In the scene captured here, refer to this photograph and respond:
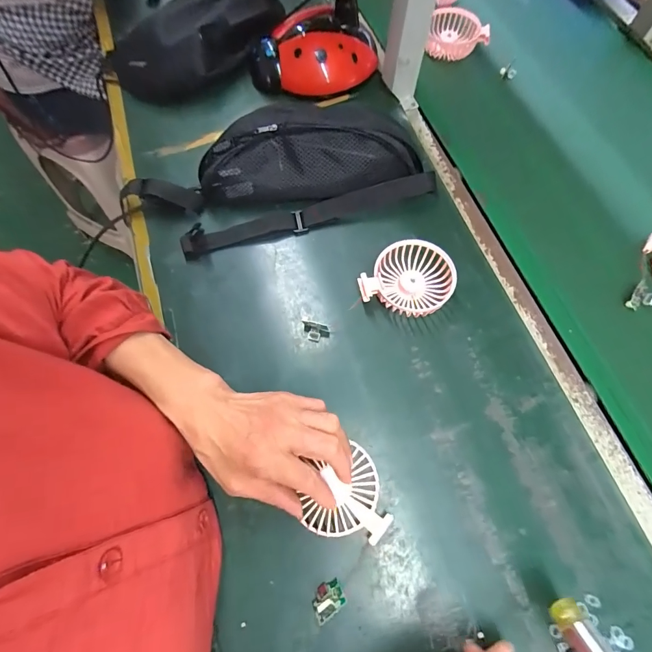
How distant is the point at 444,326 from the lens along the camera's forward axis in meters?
0.423

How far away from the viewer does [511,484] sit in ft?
1.196

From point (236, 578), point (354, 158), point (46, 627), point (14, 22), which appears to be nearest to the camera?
point (46, 627)

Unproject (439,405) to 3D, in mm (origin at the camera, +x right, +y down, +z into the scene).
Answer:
(119, 83, 394)

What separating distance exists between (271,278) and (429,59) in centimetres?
46.2

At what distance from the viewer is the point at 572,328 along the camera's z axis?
0.438 meters

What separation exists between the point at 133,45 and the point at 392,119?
40.3cm

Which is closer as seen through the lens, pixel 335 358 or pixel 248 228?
pixel 335 358

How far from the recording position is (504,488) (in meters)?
0.364

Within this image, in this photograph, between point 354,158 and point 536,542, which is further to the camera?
point 354,158

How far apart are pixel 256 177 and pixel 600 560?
528 mm

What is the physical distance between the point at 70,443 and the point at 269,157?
0.362 meters

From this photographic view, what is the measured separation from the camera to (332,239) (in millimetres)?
469

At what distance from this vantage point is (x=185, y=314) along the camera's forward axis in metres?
0.444

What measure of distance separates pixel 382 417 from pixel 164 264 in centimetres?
33.7

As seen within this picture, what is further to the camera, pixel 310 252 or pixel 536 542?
pixel 310 252

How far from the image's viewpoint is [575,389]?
0.396 metres

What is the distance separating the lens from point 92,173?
37.44 inches

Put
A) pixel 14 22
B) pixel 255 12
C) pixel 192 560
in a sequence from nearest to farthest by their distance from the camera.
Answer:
pixel 192 560 < pixel 255 12 < pixel 14 22

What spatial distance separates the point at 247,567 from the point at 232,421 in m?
0.153

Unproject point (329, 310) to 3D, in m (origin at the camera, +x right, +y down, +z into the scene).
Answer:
(0.004, -0.019, 0.434)

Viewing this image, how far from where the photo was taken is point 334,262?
459 mm

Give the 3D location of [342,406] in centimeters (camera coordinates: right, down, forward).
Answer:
(1.8, 8.6, 40.1)
